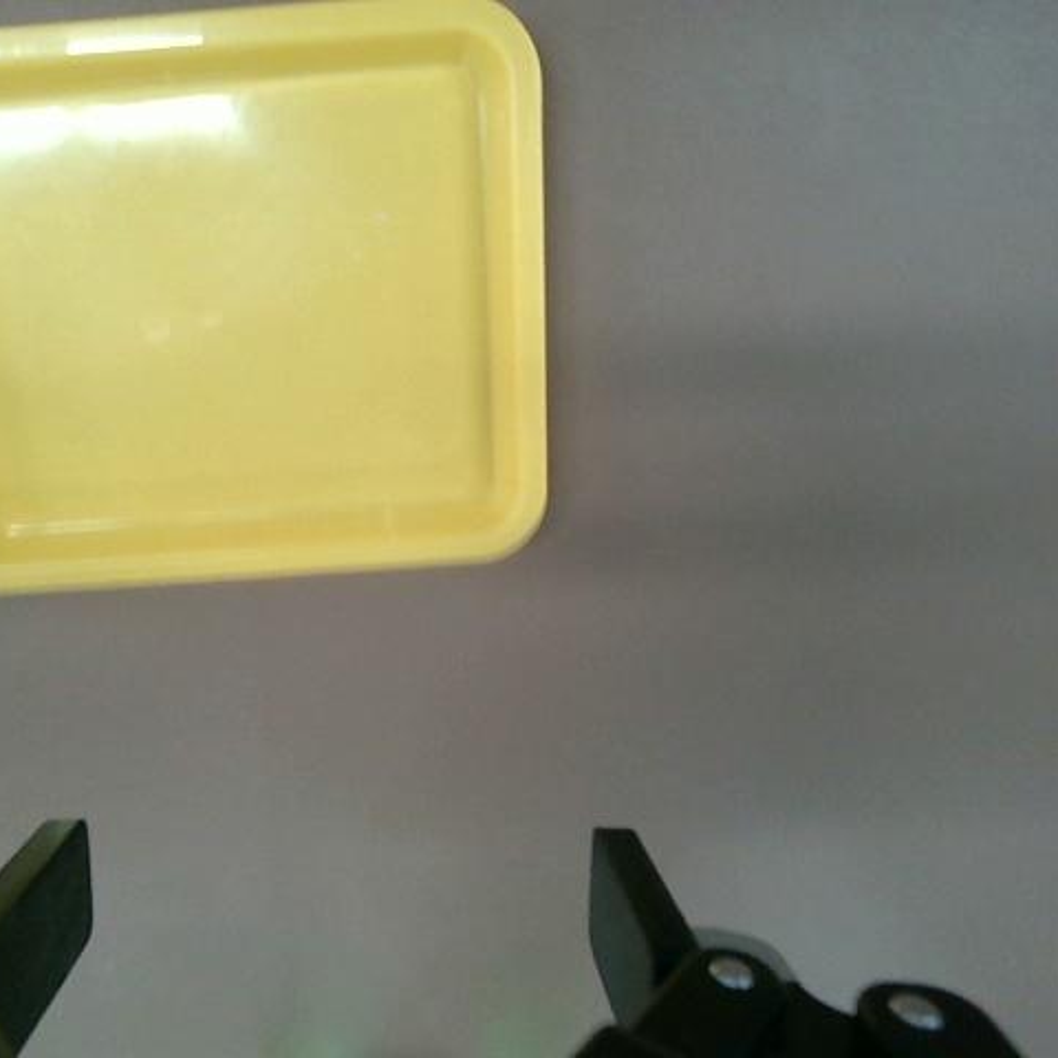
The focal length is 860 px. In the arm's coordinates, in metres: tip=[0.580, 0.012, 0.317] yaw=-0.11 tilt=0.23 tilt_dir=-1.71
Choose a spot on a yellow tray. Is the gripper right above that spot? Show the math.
Yellow tray: at (190, 276)
Spot straight below the gripper: (381, 444)
Error right in the image ~ -0.095 m
Error up in the image ~ 0.090 m
Image right, in the arm's axes = (cos(yaw), sin(yaw)) = (cos(-0.11), sin(-0.11)) = (0.994, -0.110)
Image up, in the arm's axes = (-sin(yaw), cos(yaw)) = (0.110, 0.994)
Move = error right * image right + error up * image up = -0.095 * (0.994, -0.110) + 0.090 * (0.110, 0.994) = (-0.085, 0.100) m
Target = tip + move = (0.580, 0.012) + (-0.085, 0.100) = (0.495, 0.112) m
Length of the move = sqrt((-0.085)**2 + 0.100**2) = 0.131 m
Lined up (within 0.02 m)? 0.131 >= 0.02, so no
